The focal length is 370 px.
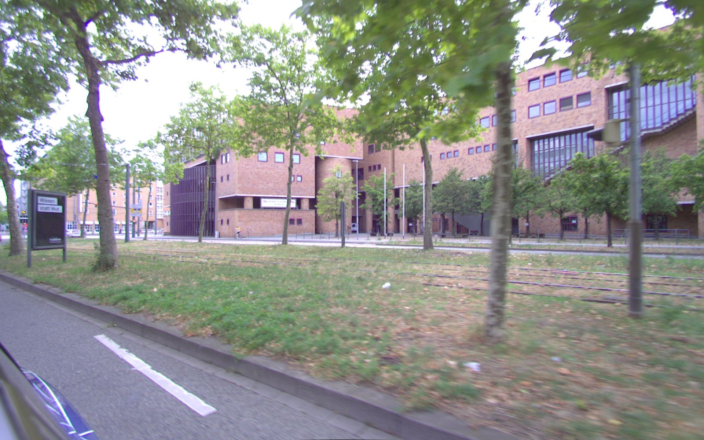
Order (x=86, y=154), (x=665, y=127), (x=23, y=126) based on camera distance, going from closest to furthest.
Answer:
(x=23, y=126) → (x=665, y=127) → (x=86, y=154)

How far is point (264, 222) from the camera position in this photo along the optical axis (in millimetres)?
54938

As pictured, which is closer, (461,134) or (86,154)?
(461,134)

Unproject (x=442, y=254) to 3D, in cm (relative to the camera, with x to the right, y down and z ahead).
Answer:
(414, 149, 1571)

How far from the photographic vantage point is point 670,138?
38.3 m

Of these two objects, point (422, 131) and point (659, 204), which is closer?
point (422, 131)

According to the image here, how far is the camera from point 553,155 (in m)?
44.7

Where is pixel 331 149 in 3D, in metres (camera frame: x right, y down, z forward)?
(-2.46, -10.94, 59.63)

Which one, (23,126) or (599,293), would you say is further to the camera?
(23,126)

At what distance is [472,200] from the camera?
39.9 meters

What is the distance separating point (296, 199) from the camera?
5814 centimetres

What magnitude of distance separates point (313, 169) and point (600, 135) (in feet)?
178

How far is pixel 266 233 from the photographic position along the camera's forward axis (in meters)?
55.0

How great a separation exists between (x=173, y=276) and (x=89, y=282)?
1708 millimetres

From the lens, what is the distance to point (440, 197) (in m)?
41.4

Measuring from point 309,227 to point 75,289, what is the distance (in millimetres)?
50229

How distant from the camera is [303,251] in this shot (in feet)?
64.9

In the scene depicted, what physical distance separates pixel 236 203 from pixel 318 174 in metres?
14.1

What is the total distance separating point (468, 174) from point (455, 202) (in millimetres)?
14203

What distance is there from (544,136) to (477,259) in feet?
128

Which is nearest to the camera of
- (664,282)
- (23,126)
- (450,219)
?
(664,282)

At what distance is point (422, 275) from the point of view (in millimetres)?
9715

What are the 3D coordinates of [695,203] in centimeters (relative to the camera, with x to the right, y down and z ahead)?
(3342, -144, 3506)
